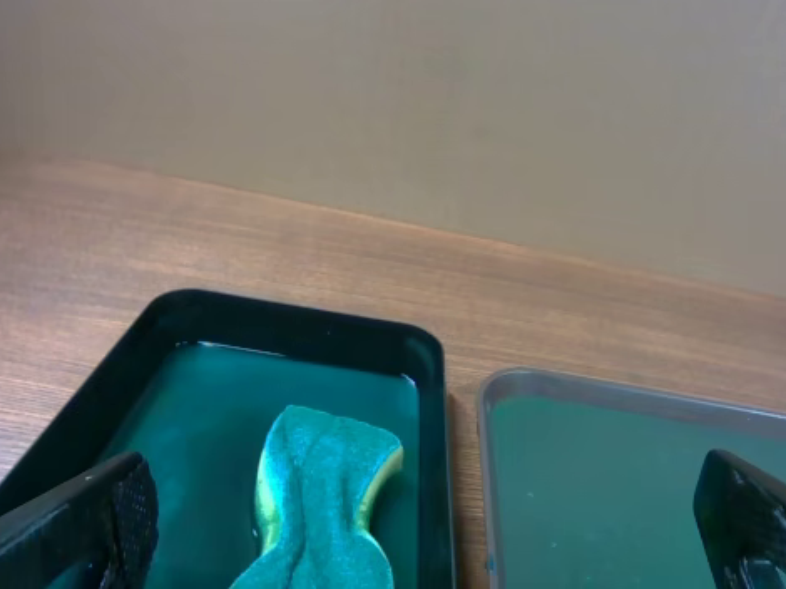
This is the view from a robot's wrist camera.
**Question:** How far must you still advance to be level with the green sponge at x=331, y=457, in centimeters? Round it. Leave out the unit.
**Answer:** 13

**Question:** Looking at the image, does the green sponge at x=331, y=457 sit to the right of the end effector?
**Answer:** no

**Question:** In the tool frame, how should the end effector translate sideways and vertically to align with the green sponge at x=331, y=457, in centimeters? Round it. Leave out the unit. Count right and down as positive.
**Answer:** [-5, 12]

